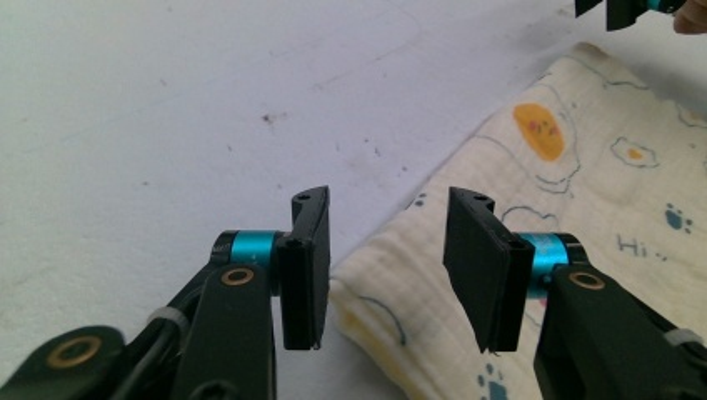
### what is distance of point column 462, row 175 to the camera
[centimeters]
Approximately 17.1 cm.

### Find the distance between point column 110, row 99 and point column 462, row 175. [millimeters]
Approximately 172 mm.

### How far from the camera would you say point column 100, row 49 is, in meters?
Approximately 0.192 m.

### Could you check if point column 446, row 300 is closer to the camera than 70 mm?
No.

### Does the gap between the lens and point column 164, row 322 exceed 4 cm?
Yes.

